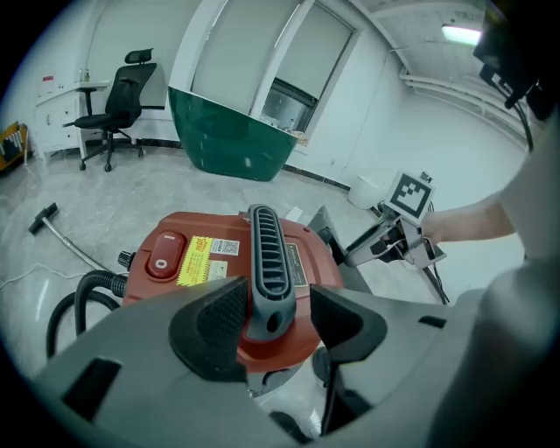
Taking the handle at x=268, y=255 as the reference, the green desk at x=232, y=141 is farther away by 0.80 m.
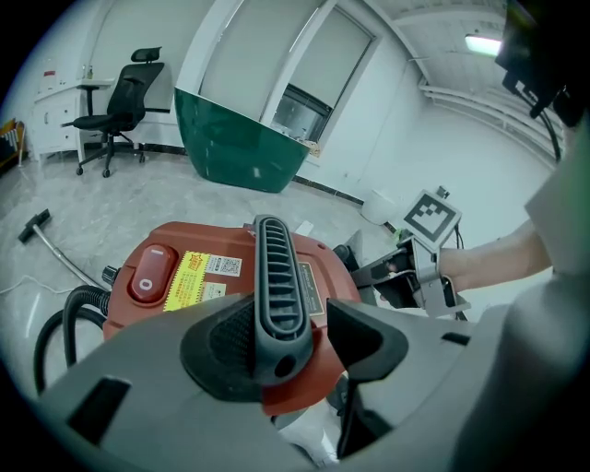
Taking the handle at x=277, y=277 as the reference, the spot at pixel x=383, y=168 is farther away by 2.03 m.
